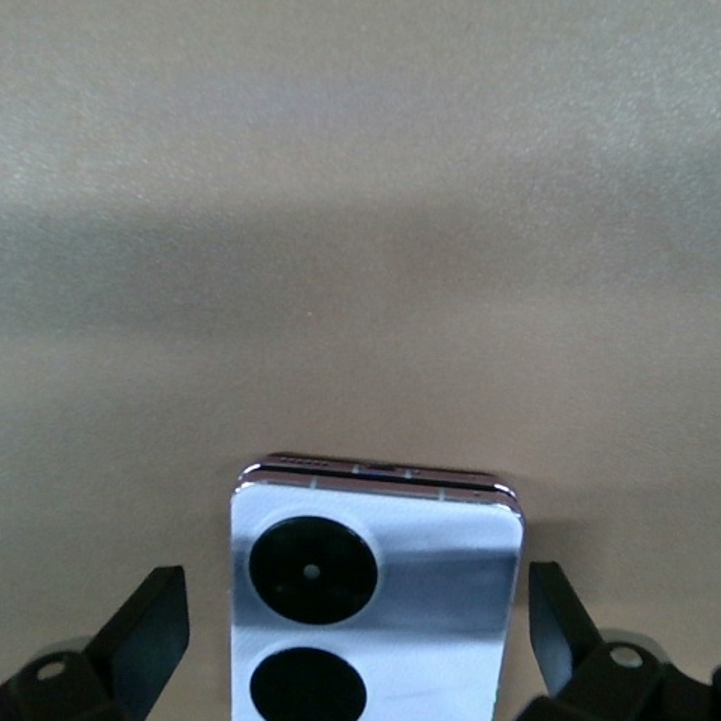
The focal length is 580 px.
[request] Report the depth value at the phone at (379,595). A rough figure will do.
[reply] 142 mm
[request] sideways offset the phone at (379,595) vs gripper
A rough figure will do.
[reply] 6 mm to the right
